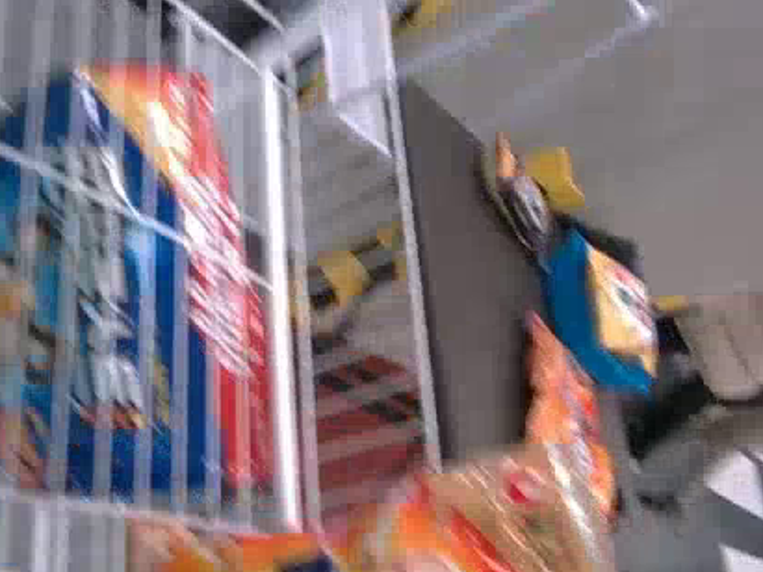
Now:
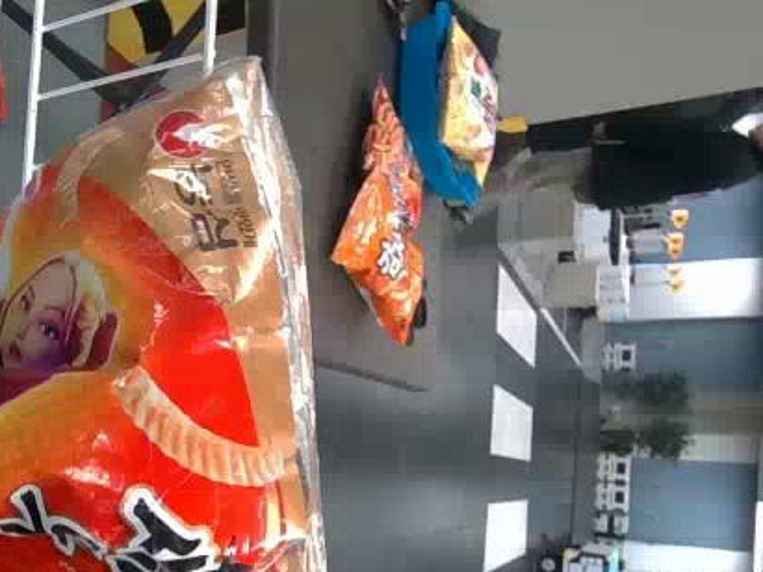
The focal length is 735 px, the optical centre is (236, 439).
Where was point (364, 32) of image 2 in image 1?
[509, 275]
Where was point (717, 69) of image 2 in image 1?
out of view
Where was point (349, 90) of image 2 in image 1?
[506, 324]
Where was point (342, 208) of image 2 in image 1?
[521, 425]
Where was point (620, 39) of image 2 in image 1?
[759, 215]
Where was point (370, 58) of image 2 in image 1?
[519, 293]
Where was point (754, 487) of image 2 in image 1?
out of view
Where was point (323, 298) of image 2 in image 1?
hidden
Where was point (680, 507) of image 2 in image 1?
out of view
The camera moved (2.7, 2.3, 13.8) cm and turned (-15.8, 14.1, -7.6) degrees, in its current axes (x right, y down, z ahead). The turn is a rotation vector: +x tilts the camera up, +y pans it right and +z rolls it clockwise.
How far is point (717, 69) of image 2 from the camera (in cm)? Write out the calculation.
Same point in image 1: out of view, so can't triangulate
Depth ≈ 150.2 cm
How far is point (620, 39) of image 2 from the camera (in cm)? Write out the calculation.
Same point in image 1: (759, 215)
Lens distortion: too large to triangulate
Depth ≈ 145.7 cm
